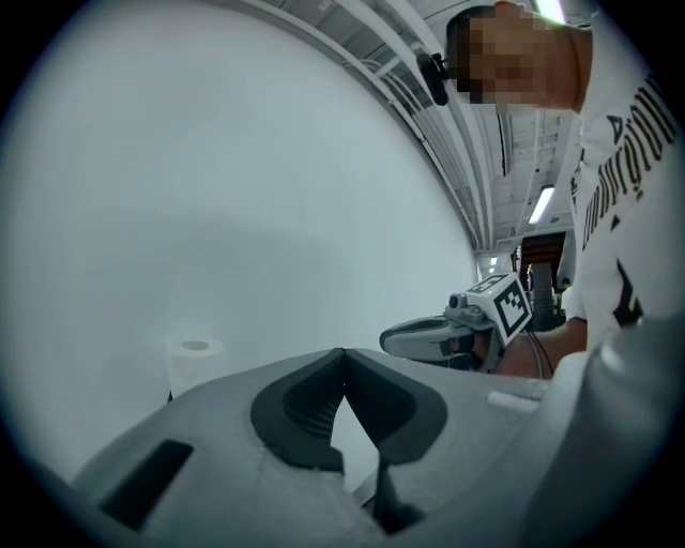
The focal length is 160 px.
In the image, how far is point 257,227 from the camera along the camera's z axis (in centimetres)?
30.2

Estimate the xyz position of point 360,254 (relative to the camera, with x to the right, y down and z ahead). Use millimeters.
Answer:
(53, -56, 511)

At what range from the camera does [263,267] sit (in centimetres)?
30.7

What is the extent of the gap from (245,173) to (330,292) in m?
0.344

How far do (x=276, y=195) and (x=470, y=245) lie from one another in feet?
13.289

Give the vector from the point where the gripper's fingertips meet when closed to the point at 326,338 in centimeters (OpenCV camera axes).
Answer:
(-5.0, 11.9, 28.5)

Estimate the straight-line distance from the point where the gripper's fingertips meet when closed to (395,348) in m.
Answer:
0.119

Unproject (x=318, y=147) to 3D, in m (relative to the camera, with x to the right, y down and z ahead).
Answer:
(-0.078, -0.389, 0.429)

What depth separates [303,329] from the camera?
35.3 cm

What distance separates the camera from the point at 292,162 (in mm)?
366

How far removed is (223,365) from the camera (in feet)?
0.748

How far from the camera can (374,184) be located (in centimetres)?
61.1

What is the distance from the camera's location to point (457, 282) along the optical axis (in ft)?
5.347

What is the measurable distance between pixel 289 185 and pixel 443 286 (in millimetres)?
1289

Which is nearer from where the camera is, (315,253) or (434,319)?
(434,319)

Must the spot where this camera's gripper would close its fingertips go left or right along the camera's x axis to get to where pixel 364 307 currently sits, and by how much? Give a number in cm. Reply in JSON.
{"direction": "right", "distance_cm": 5.9}

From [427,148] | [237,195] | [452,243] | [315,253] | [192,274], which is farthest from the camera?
[452,243]

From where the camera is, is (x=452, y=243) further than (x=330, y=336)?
Yes

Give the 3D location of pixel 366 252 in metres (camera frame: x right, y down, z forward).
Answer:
(0.078, -0.066, 0.535)

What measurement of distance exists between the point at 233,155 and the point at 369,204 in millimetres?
456

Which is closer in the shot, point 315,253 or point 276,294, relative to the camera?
point 276,294

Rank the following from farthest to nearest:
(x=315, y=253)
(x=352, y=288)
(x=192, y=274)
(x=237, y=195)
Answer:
(x=352, y=288) > (x=315, y=253) > (x=237, y=195) > (x=192, y=274)

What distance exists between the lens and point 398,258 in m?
0.685

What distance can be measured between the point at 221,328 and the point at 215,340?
0.99 inches

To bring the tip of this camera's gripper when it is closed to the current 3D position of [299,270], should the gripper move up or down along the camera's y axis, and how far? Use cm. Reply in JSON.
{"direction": "up", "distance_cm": 5.6}

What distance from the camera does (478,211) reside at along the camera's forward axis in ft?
6.231

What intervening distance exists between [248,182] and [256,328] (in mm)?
302
